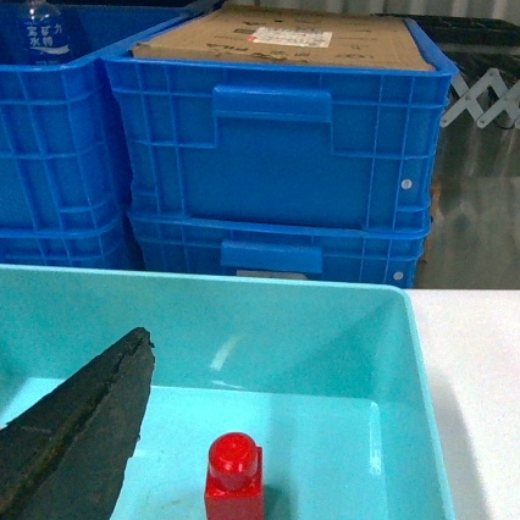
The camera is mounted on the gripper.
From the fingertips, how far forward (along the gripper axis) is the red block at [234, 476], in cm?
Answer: 7.9 cm
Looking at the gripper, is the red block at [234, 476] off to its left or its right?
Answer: left
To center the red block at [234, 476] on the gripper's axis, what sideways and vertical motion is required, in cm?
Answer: left by 4.9 cm, down by 16.2 cm
